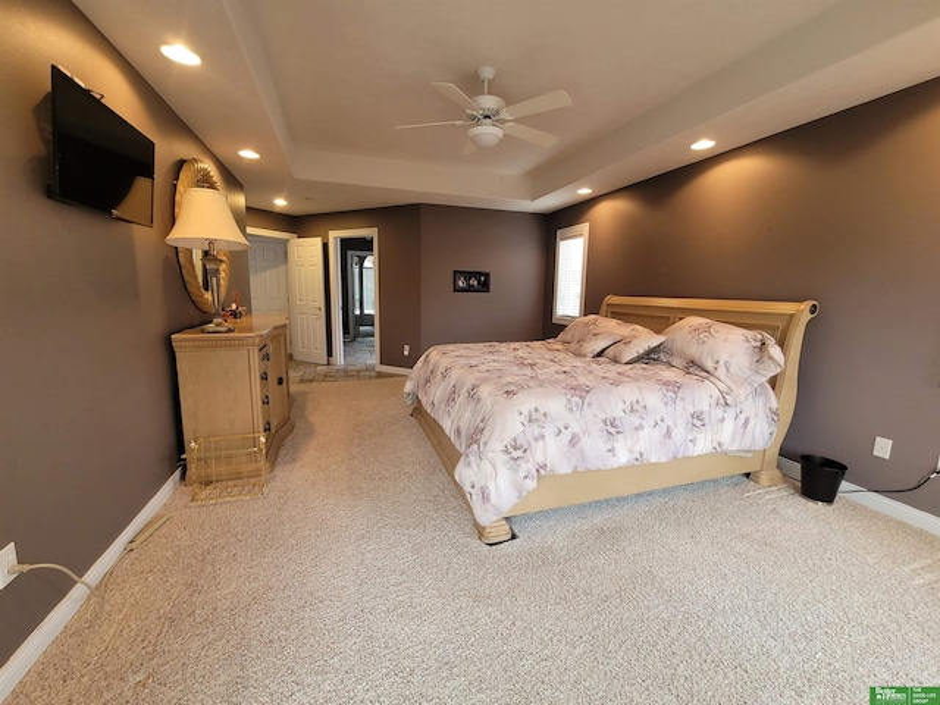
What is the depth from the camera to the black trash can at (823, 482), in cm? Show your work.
Edge pixels: (823, 456), (823, 503)
Real size across the view ≈ 28.5 cm
Size in pixels = 503 - 456 = 47 px
Focal length ≈ 390 px
Depth = focal length · real size / size in pixels = 390 · 28.5 / 47 = 236.5 cm
